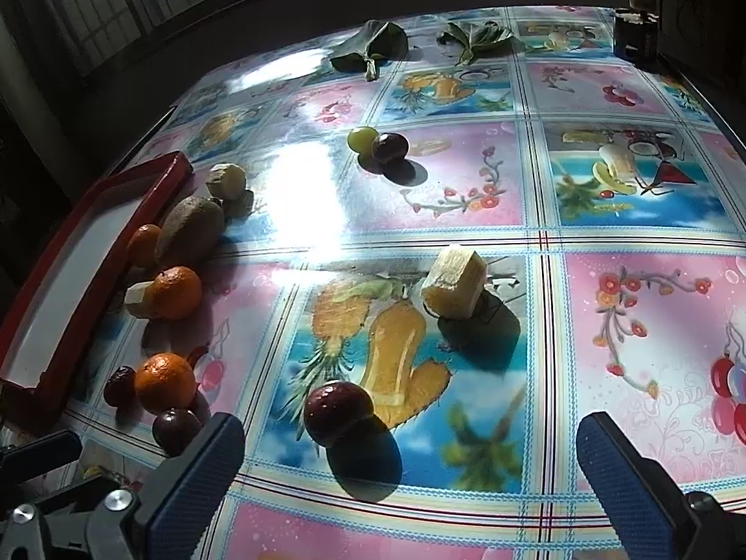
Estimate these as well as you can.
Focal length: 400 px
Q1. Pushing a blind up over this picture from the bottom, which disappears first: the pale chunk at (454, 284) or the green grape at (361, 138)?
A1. The pale chunk

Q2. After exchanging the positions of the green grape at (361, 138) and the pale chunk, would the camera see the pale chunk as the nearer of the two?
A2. No

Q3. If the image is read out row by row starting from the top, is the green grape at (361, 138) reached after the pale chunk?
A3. No

